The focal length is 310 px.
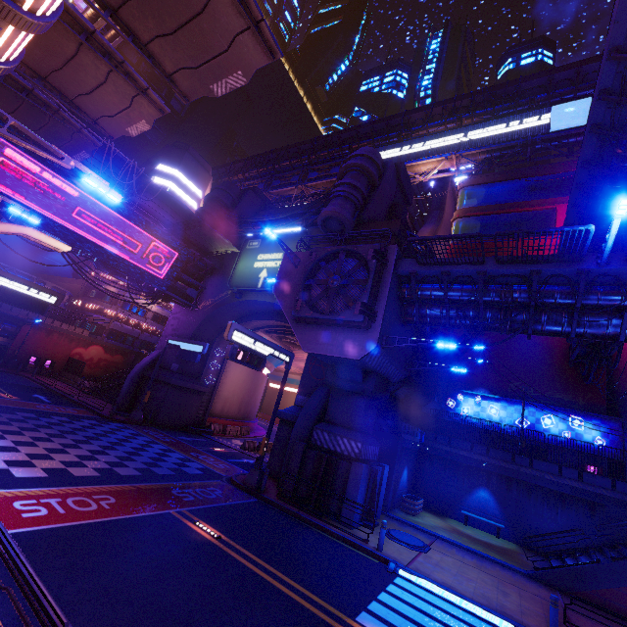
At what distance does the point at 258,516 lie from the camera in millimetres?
12930

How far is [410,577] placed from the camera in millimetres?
11008

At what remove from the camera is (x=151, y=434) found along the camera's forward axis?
75.4 feet

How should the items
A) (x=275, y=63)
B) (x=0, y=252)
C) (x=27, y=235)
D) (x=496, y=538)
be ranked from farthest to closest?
(x=275, y=63)
(x=0, y=252)
(x=496, y=538)
(x=27, y=235)

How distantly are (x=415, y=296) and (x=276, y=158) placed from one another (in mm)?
52413

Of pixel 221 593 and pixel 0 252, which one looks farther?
pixel 0 252

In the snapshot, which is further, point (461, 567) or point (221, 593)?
point (461, 567)

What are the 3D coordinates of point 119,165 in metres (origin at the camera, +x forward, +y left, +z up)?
(20.00, 12.41, 9.47)

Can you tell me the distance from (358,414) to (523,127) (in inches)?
1583

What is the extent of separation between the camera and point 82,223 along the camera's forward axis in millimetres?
21703

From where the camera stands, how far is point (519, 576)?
551 inches

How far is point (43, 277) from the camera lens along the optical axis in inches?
1631

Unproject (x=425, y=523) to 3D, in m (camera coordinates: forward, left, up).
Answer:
(18.25, -6.53, -12.23)

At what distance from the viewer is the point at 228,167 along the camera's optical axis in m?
64.5

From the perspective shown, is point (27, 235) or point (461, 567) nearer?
point (27, 235)

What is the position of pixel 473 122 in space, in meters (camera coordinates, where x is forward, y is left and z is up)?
(41.28, -21.09, 25.09)

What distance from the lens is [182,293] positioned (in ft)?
97.1

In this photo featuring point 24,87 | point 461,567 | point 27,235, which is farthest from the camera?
point 461,567

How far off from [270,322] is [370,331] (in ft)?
56.5

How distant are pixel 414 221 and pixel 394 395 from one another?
41306 mm

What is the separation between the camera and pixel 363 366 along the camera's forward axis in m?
16.2

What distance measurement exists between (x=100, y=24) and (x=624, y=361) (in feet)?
153

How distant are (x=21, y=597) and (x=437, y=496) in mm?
23231
